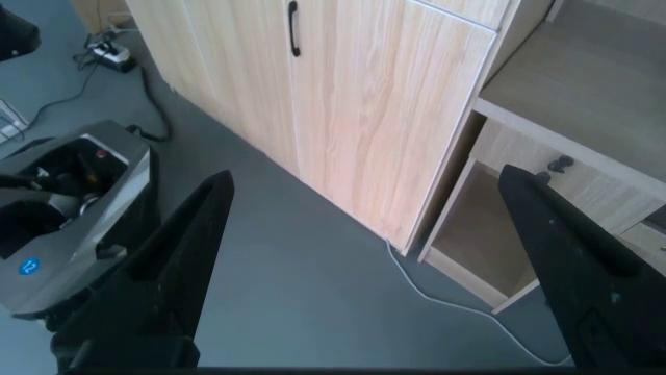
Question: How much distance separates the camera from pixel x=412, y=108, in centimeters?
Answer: 70.3

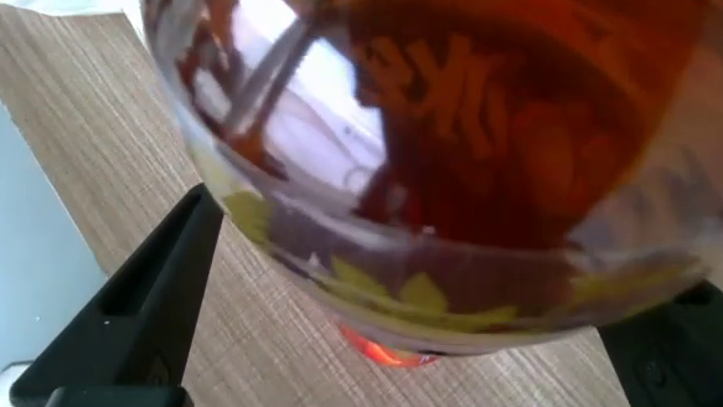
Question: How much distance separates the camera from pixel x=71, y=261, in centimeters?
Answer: 101.0

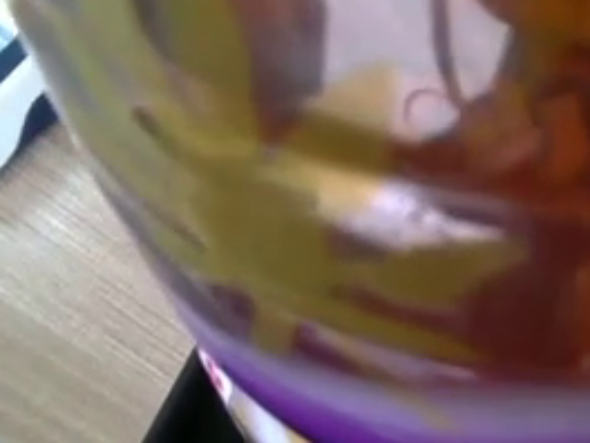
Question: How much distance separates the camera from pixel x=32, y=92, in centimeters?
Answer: 37.1

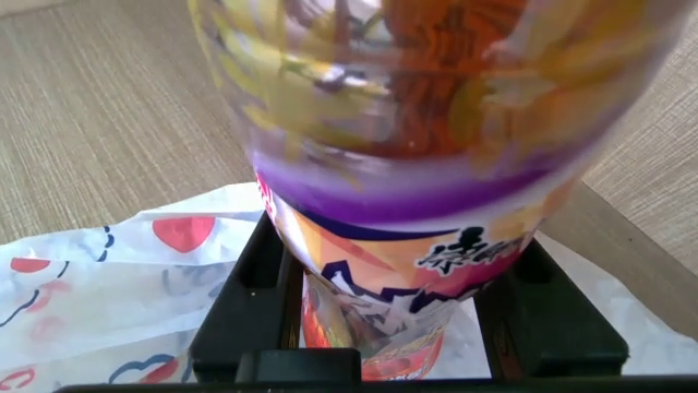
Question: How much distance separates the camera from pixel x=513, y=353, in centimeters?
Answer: 7.4

